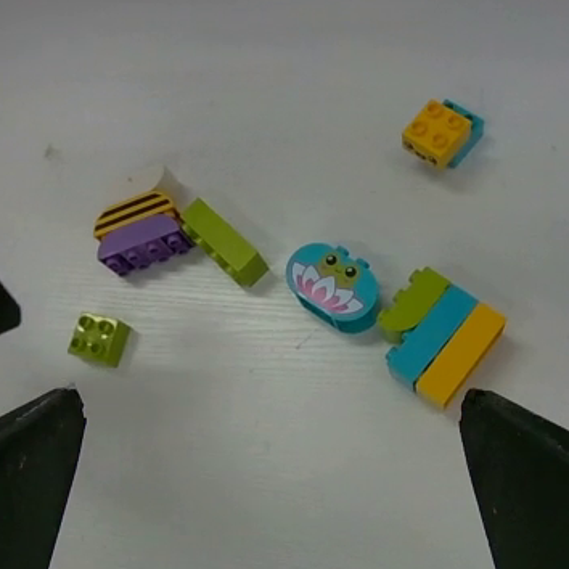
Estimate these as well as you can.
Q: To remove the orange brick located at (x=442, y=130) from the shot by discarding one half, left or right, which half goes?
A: Right.
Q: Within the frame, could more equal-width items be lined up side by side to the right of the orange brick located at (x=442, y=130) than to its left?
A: No.
